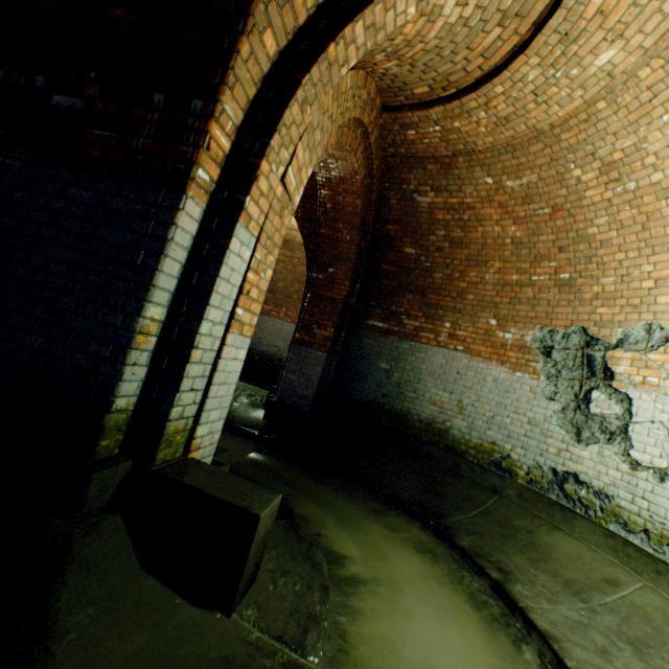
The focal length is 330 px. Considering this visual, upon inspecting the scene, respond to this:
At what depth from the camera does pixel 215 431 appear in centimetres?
250

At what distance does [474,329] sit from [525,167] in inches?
98.5

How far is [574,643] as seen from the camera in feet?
8.15

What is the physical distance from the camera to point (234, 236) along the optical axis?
6.83ft

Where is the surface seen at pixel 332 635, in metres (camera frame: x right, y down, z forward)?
(-0.01, 1.86, 2.07)

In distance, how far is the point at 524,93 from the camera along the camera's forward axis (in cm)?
338

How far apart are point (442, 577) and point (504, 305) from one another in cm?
400

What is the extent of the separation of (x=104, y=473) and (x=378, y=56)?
3.90 m

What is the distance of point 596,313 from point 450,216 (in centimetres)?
252

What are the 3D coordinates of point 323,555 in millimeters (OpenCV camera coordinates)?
(-94, 1887, 2855)

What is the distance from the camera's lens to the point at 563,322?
15.6 feet

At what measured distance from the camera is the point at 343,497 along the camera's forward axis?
420cm

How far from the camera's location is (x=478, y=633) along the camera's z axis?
2.48m

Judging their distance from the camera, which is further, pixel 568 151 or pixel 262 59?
pixel 568 151

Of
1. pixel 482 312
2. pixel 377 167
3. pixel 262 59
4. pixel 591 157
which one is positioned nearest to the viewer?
pixel 262 59

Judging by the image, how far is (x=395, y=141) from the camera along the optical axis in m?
4.64

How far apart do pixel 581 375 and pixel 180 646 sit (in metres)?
4.99

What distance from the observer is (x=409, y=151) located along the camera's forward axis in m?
4.74

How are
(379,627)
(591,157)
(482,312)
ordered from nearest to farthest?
1. (379,627)
2. (591,157)
3. (482,312)

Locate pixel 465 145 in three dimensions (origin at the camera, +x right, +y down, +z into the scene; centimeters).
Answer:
(169, -243, 432)

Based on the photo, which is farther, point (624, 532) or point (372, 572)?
point (624, 532)

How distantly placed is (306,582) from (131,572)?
1133mm

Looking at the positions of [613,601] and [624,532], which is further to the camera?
[624,532]
